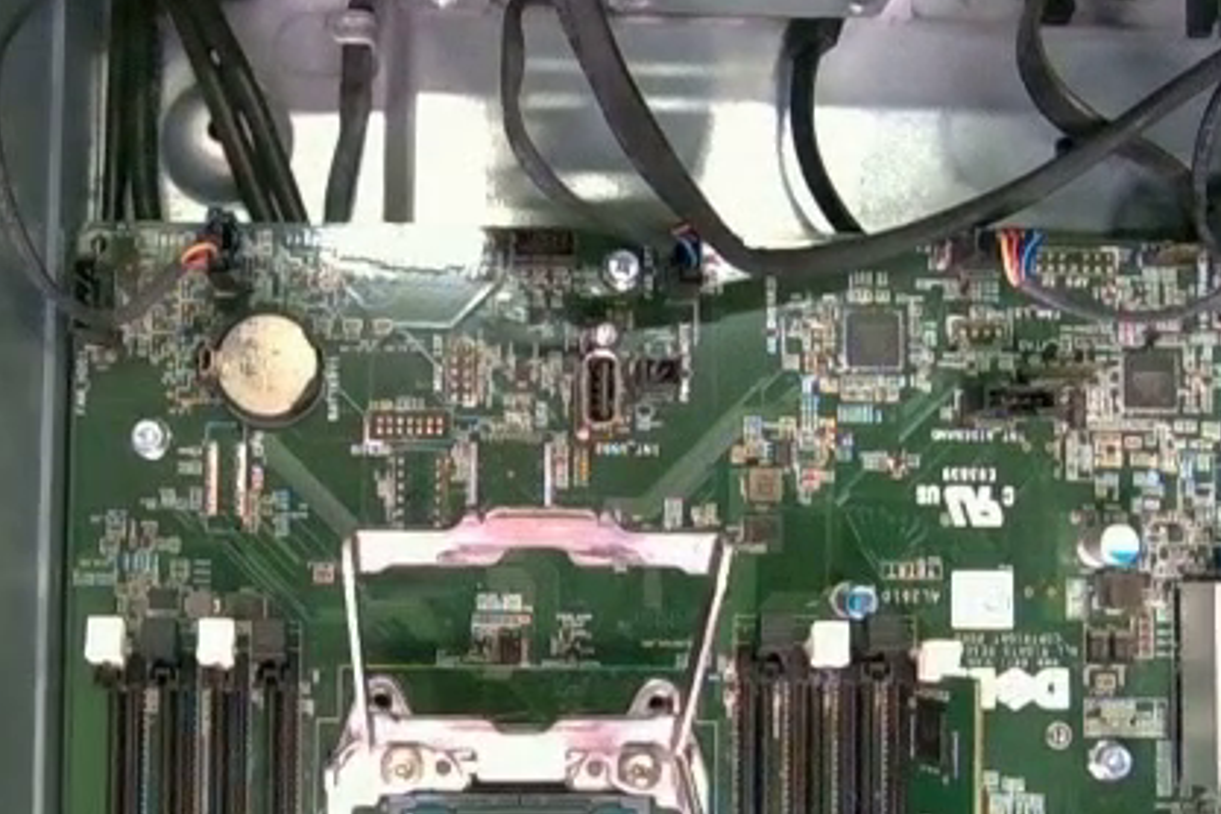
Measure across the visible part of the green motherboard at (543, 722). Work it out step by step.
Physical span ≈ 22.5 cm
Edge pixels: (66, 716), (1179, 731)
Span in the image = √((1179 - 66)² + (731 - 716)²) = 1113 px
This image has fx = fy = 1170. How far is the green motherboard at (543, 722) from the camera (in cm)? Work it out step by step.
Depth = focal length · physical span / span in the image = 1170 · 22.5 / 1113 = 23.7 cm
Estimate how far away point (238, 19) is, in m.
0.25
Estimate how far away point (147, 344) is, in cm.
23.3
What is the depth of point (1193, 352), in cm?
23.9
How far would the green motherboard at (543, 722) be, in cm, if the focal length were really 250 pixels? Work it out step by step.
Depth = focal length · physical span / span in the image = 250 · 22.5 / 1113 = 5.1 cm
